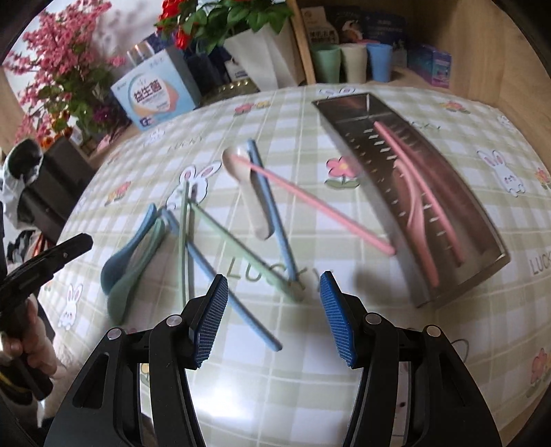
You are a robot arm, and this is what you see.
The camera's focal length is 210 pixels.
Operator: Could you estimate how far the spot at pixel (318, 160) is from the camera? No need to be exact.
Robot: 24 centimeters.
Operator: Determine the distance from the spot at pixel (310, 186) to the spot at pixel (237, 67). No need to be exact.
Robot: 64 centimeters.
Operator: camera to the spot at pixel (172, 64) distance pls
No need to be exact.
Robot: 42 centimeters.
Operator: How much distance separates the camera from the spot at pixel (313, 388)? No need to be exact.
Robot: 12 centimeters.
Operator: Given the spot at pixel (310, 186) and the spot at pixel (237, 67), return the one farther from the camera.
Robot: The spot at pixel (237, 67).
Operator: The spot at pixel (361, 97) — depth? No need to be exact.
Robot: 25 centimeters.
